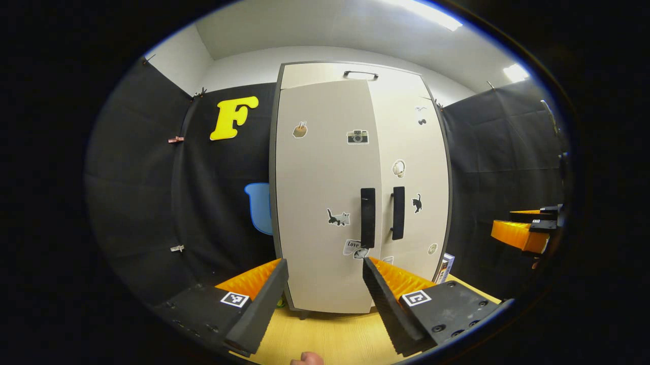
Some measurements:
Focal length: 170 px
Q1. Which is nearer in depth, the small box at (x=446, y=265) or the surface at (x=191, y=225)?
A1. the small box at (x=446, y=265)

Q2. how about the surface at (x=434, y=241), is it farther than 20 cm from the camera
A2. yes

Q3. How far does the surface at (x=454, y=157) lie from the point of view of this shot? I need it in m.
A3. approximately 0.896 m

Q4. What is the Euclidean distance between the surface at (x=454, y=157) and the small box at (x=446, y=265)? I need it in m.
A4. approximately 0.844 m

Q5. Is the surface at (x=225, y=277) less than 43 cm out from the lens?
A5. no

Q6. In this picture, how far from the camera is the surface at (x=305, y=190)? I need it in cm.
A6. approximately 37.4 cm

